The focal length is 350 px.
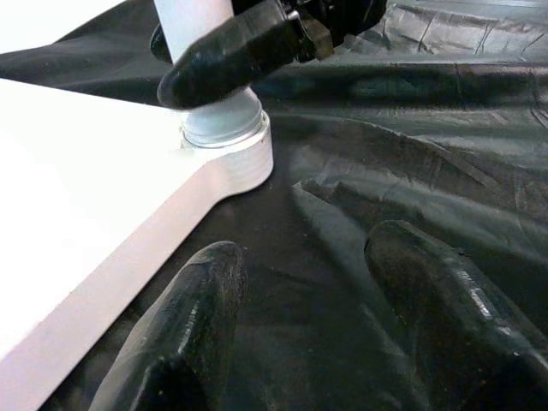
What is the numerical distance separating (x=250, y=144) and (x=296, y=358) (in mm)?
112

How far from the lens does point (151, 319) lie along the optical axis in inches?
2.52

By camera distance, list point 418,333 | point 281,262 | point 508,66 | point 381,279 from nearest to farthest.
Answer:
1. point 418,333
2. point 381,279
3. point 281,262
4. point 508,66

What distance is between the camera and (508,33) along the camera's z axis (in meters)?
0.344

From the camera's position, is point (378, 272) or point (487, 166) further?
point (487, 166)

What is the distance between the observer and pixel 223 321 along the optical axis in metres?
0.074

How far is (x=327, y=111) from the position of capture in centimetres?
27.9

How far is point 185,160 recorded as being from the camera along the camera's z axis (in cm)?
18.9

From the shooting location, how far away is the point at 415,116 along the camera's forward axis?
25.8cm

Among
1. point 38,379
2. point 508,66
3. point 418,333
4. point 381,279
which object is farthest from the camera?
point 508,66

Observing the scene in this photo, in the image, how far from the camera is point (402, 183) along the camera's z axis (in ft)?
0.676

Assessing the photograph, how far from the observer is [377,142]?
23.7 centimetres

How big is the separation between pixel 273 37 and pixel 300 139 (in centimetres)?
12.3

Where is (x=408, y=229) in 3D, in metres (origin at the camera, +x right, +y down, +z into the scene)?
(0.034, 0.006, 0.090)

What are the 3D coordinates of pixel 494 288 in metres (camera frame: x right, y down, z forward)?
(0.041, 0.016, 0.065)

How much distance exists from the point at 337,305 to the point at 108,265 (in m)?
0.100

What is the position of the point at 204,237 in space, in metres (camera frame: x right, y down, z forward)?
(-0.041, 0.019, 0.198)

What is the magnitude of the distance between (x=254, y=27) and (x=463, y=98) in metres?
0.203

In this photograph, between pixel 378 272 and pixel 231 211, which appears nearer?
pixel 378 272

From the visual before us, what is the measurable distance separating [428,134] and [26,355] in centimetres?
24.7

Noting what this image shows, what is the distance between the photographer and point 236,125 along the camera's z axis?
0.186 m

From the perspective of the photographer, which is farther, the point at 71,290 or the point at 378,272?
the point at 71,290
